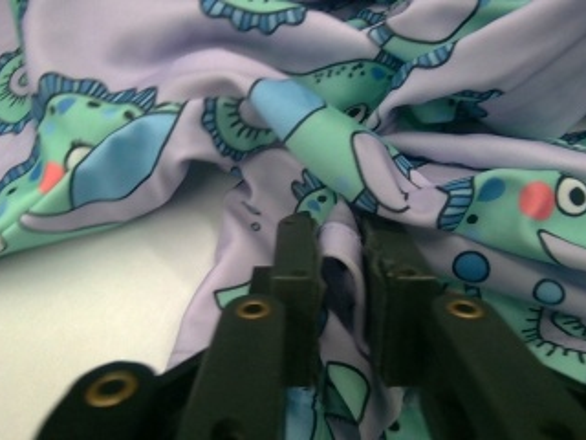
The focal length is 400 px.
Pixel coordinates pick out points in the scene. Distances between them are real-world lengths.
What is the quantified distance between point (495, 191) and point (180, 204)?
8.4cm

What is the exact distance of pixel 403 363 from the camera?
7.3 centimetres

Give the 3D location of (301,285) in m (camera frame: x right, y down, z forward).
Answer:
(0.002, 0.012, 0.071)

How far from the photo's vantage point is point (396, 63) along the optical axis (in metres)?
0.10

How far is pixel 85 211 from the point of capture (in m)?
0.11

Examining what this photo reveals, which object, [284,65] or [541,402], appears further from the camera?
[284,65]

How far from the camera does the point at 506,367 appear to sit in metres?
0.05

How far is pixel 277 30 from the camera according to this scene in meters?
0.10

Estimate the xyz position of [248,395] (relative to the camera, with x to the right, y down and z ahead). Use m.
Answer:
(-0.006, 0.022, 0.051)

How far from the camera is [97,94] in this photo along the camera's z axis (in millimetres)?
110

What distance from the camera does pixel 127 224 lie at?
12.2 centimetres

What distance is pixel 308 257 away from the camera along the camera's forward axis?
0.254ft

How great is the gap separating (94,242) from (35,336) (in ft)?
0.10

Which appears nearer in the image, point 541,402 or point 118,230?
point 541,402

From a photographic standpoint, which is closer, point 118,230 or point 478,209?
point 478,209

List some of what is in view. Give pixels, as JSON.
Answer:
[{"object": "fabric", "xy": [145, 55]}]

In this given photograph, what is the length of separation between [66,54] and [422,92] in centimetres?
10.6

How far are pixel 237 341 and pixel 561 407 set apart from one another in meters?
0.04
